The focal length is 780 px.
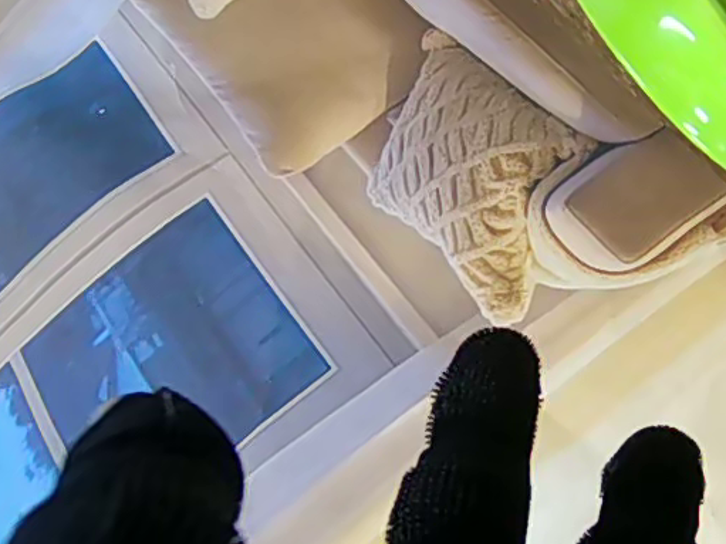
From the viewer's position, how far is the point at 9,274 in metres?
0.808

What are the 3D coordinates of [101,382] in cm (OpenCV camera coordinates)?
(-21.3, 9.6, 71.2)

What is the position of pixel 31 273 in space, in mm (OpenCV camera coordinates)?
(-292, 5, 795)

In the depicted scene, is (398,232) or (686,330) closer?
(686,330)

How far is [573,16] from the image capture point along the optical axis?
1.984 feet

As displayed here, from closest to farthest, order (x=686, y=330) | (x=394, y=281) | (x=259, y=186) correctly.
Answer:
(x=686, y=330), (x=394, y=281), (x=259, y=186)

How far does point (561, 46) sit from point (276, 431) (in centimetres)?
39.6

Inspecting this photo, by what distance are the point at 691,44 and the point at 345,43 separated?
51.4cm

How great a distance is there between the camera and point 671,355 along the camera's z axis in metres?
0.538

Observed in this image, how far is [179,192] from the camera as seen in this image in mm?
754

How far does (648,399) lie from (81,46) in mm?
684

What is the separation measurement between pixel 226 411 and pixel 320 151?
0.779ft

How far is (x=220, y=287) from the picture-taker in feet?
2.283

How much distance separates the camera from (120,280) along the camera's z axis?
74.4cm

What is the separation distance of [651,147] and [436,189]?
0.179 meters

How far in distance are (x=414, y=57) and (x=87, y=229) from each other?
338 millimetres

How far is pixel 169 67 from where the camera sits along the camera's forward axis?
828mm

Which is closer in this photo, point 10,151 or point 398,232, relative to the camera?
point 398,232

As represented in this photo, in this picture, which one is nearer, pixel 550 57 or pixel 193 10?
pixel 550 57

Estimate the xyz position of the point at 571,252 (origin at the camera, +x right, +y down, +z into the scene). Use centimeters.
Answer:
(16.1, -1.6, 58.1)

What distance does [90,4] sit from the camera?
913 mm

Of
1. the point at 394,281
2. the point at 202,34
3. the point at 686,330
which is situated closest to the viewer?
the point at 686,330

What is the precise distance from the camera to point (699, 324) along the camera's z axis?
0.540 m
